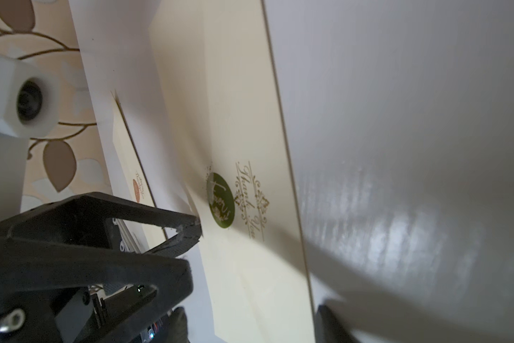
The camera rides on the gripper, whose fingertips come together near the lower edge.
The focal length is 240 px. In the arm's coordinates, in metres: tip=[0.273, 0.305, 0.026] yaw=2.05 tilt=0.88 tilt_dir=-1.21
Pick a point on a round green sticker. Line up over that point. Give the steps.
Round green sticker: pixel (219, 195)
Going straight down, the gripper lands at: (290, 291)
Offset right in the picture: about -0.056 m
Offset up in the picture: about 0.026 m
Picture right, in the arm's axes = (cos(yaw), sin(yaw)) = (cos(2.05), sin(2.05)) = (-0.461, 0.887)
Picture up, in the arm's axes = (-sin(yaw), cos(yaw)) = (-0.887, -0.461)
Move = offset right * picture right + offset up * picture up = -0.056 * (-0.461, 0.887) + 0.026 * (-0.887, -0.461) = (0.003, -0.062) m
Target = tip + move = (0.273, 0.305) + (0.003, -0.062) = (0.276, 0.243) m
Length of the move = sqrt(0.003^2 + (-0.062)^2) = 0.062 m
Already lined up (within 0.02 m)? 0.062 >= 0.02, so no
